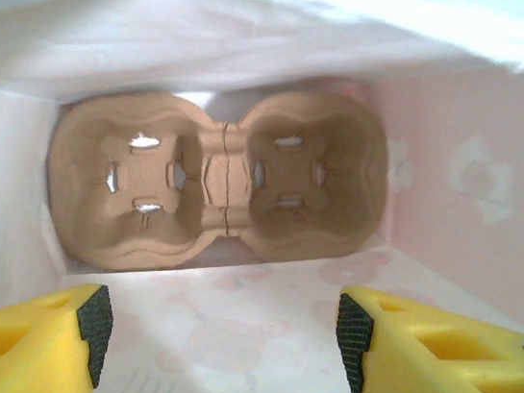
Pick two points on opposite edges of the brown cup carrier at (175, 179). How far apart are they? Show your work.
Actual size ≈ 21.3 cm
Edges: (49, 185), (386, 169)
Size in the image = √((386 − 49)² + (185 − 169)²) = 337 px
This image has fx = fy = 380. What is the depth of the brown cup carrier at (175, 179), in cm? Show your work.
Depth = focal length × actual size ÷ size in the image = 380 × 21.3 ÷ 337 = 24.0 cm
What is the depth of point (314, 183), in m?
0.268
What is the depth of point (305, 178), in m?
0.268
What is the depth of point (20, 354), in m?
0.060
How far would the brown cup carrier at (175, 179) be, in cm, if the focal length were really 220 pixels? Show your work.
Depth = focal length × actual size ÷ size in the image = 220 × 21.3 ÷ 337 = 13.9 cm
